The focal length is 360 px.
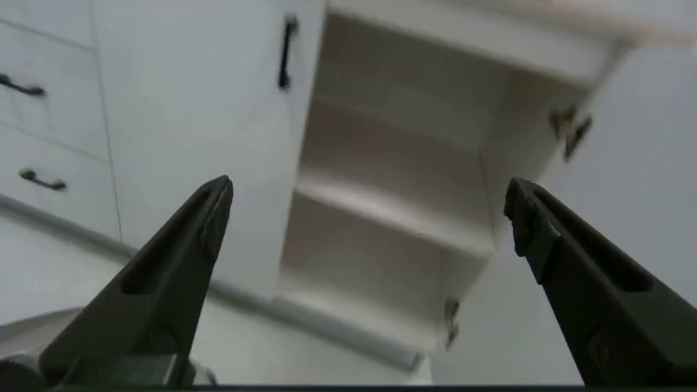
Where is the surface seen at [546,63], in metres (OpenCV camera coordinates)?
(0.248, -0.163, 0.428)

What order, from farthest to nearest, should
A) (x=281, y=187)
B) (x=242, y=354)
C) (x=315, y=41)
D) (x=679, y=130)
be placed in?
1. (x=242, y=354)
2. (x=281, y=187)
3. (x=315, y=41)
4. (x=679, y=130)

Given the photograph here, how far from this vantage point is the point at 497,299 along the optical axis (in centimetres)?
54.1

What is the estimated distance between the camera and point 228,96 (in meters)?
0.57

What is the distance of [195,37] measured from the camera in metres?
0.54

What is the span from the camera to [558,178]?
47.1 cm

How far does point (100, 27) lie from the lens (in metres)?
0.58

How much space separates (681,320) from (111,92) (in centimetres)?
78.0

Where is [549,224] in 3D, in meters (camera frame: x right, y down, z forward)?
(0.057, 0.008, 0.096)

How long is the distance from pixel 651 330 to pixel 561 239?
0.102ft

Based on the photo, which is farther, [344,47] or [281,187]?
[344,47]

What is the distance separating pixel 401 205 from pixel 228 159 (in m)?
0.32

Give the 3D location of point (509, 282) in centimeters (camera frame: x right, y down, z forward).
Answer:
(24.5, 12.7, 52.0)

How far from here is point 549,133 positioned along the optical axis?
52.9cm

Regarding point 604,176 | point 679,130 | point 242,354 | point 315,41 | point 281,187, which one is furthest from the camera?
point 242,354

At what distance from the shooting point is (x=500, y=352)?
491 mm

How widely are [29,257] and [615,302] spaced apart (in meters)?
1.15

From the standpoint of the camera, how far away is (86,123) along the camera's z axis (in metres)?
0.69

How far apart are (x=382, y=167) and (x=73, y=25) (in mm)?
610

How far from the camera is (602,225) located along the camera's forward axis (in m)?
0.37

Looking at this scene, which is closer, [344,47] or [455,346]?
[455,346]

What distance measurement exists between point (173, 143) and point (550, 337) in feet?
2.16

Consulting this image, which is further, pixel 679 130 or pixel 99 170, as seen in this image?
pixel 99 170
